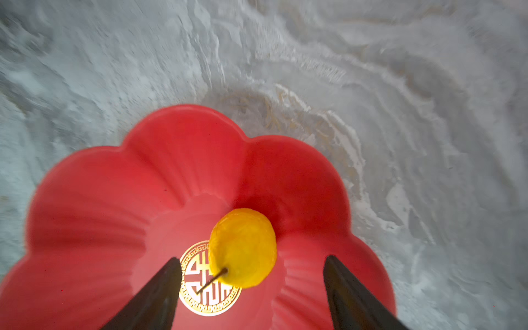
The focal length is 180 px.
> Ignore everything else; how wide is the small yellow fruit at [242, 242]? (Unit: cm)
5 centimetres
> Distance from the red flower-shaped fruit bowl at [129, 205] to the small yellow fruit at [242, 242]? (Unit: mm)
104 millimetres
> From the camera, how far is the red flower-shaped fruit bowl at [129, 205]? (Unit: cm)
15 centimetres
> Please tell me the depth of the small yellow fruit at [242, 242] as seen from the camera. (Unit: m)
0.12 metres
